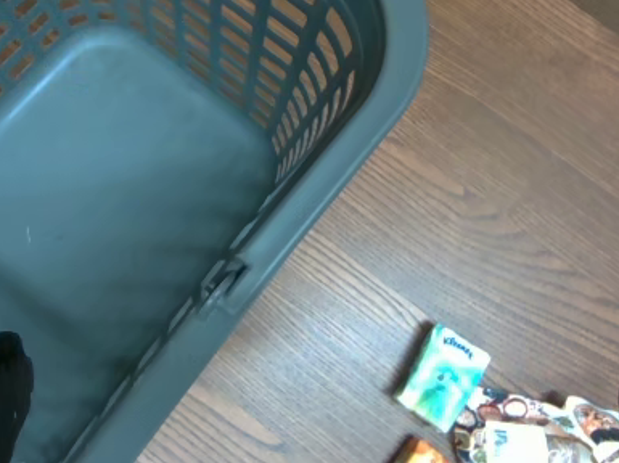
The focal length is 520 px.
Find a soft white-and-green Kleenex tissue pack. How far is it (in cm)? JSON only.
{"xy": [452, 362], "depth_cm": 44.8}
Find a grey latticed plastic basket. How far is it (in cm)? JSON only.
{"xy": [103, 69], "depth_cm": 46.7}
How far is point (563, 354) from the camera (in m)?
0.483
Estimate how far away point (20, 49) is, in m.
0.418
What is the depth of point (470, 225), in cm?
50.2
